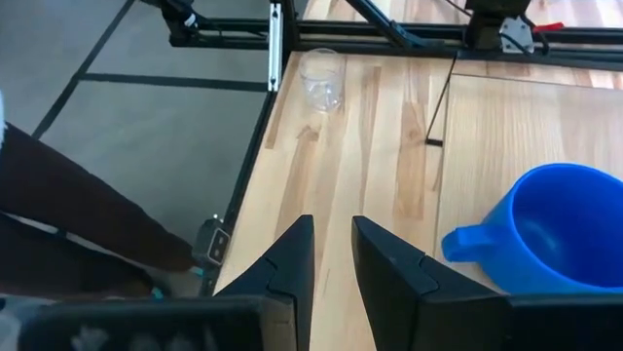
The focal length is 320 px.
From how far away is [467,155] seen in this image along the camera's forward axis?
1.092ft

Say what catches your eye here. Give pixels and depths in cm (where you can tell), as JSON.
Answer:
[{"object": "dark blue handled mug", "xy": [555, 229], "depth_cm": 26.7}, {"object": "clear glass mug", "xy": [322, 79]}]

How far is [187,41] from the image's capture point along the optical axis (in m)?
0.696

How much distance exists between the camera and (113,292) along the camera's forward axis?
1.067 meters

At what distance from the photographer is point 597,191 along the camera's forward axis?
0.733 ft

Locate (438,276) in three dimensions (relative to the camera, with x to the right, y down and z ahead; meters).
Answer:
(0.027, 0.021, 0.067)

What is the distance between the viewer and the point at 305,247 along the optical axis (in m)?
0.079

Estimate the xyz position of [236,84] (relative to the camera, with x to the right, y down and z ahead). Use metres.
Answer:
(-0.425, -0.528, 1.830)

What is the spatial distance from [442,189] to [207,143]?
1.504 metres

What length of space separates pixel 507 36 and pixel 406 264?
64.0cm

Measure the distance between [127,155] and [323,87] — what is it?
1.483 m

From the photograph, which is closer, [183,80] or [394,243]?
[394,243]

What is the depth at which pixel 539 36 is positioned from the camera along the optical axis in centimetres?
56.2

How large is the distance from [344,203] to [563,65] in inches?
18.28

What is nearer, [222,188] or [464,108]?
[464,108]

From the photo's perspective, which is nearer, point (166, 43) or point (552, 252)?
point (552, 252)

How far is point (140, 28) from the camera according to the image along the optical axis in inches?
86.18

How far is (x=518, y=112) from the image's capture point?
350mm
